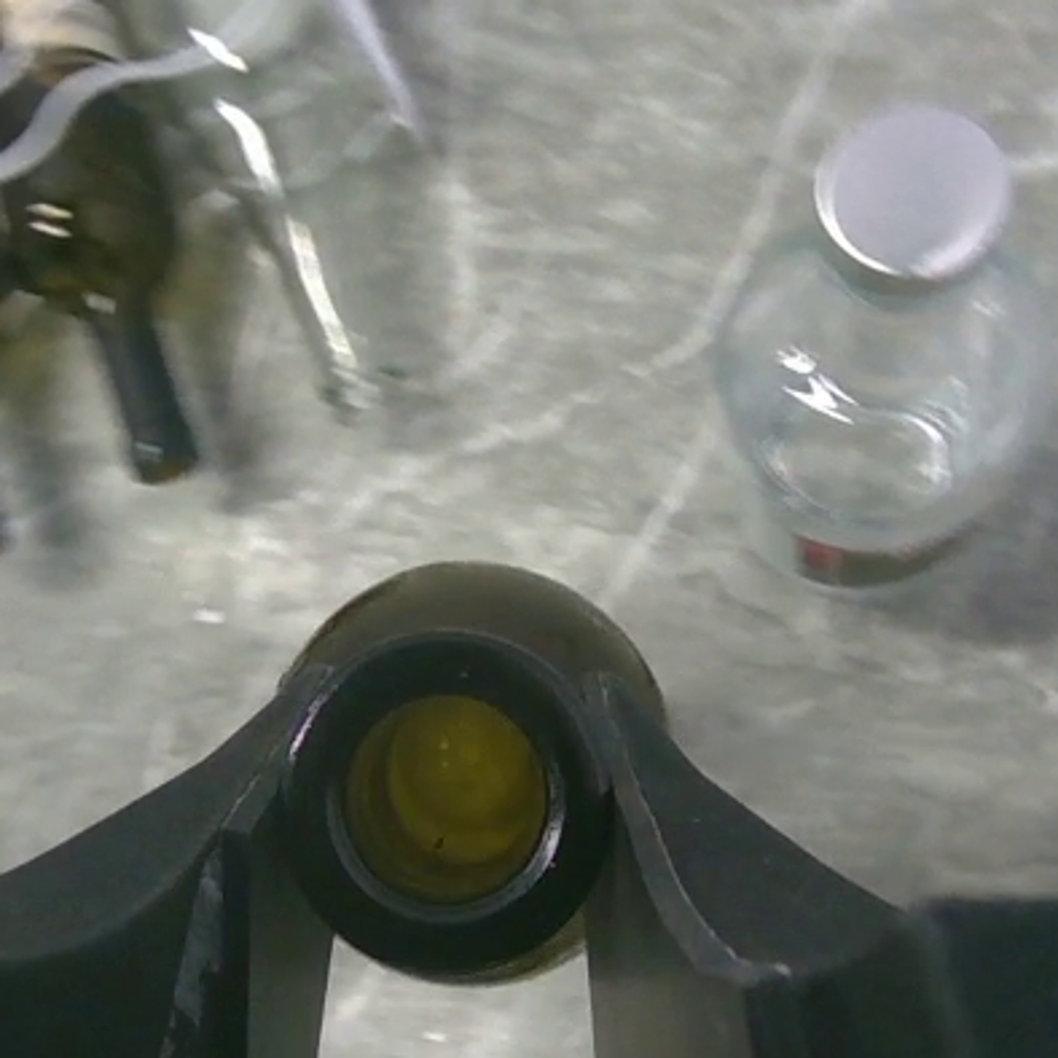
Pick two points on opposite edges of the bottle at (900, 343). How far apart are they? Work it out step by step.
True size ≈ 8.4 cm
Edges: (718, 384), (1043, 312)
Apparent size = sqrt((1043 - 718)^2 + (384 - 312)^2) = 333 px
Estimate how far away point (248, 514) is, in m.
0.50
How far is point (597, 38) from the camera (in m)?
0.50
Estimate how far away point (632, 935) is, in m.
0.09
